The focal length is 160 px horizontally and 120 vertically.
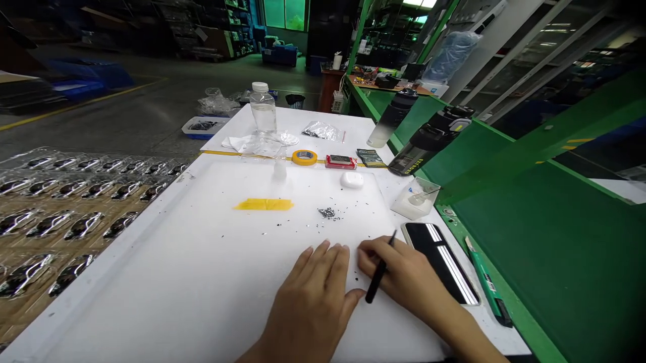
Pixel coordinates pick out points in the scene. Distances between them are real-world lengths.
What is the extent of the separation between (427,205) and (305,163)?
32.0cm

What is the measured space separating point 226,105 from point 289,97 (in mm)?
781

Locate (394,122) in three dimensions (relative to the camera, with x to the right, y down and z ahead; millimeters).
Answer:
(238, -236, 484)

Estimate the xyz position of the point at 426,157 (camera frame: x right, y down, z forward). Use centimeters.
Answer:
(27.6, -7.9, 39.6)

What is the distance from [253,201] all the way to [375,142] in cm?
47.0

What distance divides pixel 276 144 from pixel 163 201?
330 millimetres

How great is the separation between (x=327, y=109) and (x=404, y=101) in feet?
5.063

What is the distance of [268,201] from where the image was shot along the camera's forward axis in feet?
1.039

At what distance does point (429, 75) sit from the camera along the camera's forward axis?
141.9 centimetres

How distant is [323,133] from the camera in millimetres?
581

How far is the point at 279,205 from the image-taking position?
311 millimetres

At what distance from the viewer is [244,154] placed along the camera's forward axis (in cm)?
44.4

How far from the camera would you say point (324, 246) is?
24.7 cm

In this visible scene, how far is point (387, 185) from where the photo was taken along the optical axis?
41.6 cm

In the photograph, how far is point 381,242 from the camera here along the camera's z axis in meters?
0.227

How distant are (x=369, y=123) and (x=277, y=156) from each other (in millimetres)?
513

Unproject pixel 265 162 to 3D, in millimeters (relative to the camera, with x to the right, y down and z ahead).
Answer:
(-139, -65, 423)

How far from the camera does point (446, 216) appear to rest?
0.364 m
